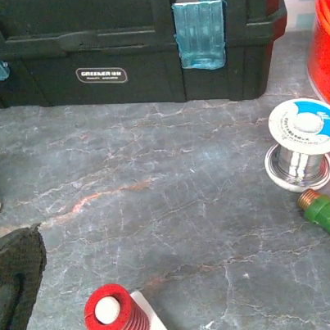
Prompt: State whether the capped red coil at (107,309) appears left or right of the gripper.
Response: left

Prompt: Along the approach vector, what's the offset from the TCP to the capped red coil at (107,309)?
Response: 0.048 m

